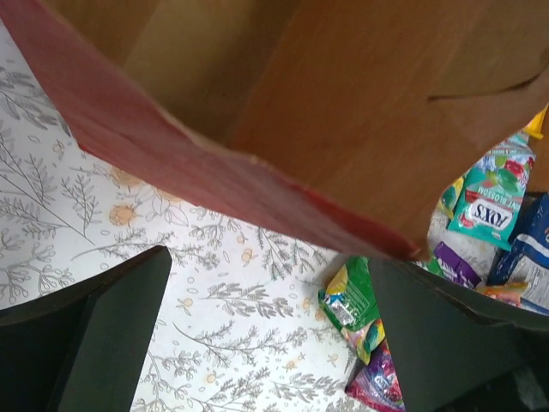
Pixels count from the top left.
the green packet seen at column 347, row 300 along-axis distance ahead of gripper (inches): 3.2
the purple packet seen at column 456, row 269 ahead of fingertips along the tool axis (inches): 6.3
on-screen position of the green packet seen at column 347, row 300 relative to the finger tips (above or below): below
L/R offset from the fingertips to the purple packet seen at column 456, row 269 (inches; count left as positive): -10.5
